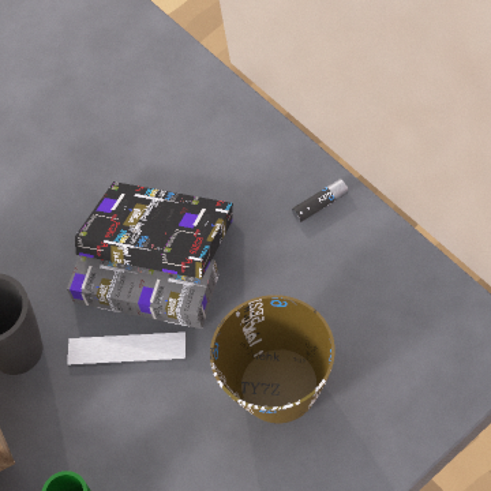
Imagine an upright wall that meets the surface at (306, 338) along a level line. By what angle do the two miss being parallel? around 14 degrees
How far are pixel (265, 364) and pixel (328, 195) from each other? around 6.3 inches
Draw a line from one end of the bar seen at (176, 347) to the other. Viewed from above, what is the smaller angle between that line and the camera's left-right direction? around 1 degree
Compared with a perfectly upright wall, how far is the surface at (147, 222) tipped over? around 63 degrees
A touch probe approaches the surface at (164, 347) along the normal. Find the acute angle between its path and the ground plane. around 90 degrees
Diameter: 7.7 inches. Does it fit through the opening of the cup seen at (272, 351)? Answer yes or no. no
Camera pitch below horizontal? around 61 degrees
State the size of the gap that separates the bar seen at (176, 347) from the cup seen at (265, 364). around 1.9 inches
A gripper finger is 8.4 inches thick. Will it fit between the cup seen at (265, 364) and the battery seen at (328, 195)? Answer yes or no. no
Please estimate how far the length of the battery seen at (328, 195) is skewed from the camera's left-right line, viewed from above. around 33 degrees
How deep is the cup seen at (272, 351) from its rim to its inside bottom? around 2.5 inches
